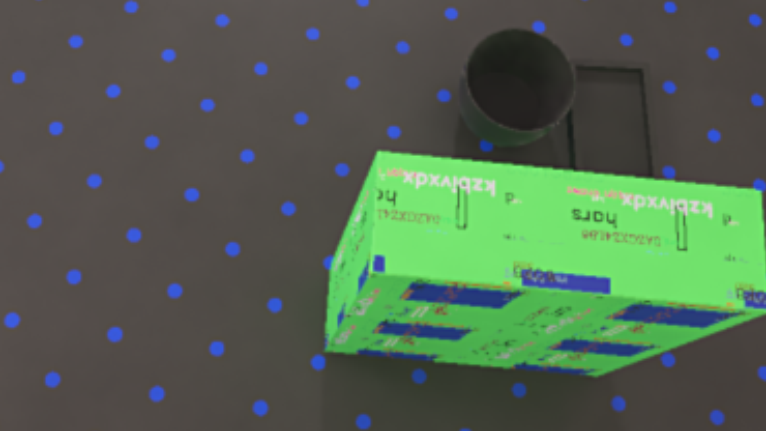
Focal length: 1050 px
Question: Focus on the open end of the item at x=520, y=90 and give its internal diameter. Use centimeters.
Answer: 7.3cm

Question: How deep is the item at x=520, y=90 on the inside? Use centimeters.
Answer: 5.3cm

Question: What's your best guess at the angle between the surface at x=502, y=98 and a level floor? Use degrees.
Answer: 0°

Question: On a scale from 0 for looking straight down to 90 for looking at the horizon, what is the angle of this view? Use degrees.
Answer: 17°

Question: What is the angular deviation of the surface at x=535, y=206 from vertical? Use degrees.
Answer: 90°

